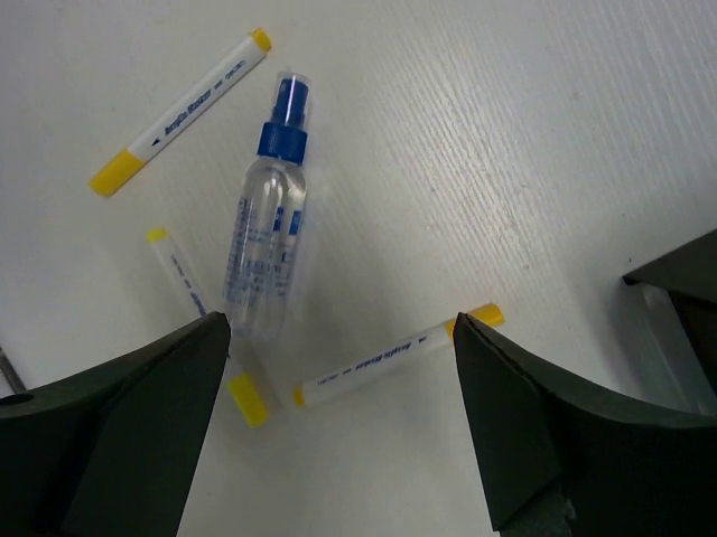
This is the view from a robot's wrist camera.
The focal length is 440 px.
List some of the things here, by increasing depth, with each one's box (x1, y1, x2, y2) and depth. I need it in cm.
- clear spray bottle: [223, 73, 309, 340]; 21.9 cm
- yellow and white marker: [89, 28, 271, 197]; 22.2 cm
- yellow and white marker: [294, 303, 504, 407]; 24.7 cm
- yellow and white marker: [148, 228, 268, 428]; 24.8 cm

